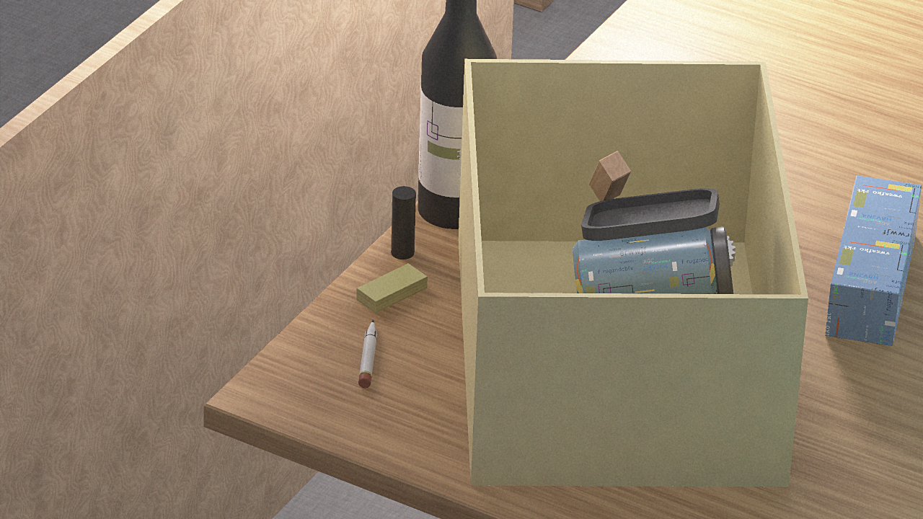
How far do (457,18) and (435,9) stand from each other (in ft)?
2.649

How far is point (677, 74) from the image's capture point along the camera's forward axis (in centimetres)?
367.4

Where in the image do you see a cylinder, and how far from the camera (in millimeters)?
(403, 223), 3732 millimeters

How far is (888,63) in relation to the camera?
4091 mm

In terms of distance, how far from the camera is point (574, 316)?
11.003 ft

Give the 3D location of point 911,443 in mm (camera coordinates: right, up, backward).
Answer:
(432, -177, -3536)

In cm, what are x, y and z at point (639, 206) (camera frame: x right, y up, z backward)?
(17.2, 5.1, -357.5)

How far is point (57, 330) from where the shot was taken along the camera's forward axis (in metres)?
3.904

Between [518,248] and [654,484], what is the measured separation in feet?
1.303

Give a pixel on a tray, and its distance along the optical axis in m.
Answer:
(650, 214), 3.532 m

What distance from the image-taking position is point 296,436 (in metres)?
3.518

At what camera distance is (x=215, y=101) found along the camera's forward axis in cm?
405.7

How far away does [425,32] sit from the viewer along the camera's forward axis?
14.707ft

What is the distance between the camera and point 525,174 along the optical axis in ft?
12.265

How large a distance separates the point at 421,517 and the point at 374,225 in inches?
14.32

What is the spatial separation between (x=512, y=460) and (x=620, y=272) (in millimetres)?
202

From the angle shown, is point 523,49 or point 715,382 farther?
point 523,49

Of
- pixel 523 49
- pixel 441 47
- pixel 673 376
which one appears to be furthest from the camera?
pixel 523 49

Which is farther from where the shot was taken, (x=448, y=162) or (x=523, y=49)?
(x=523, y=49)
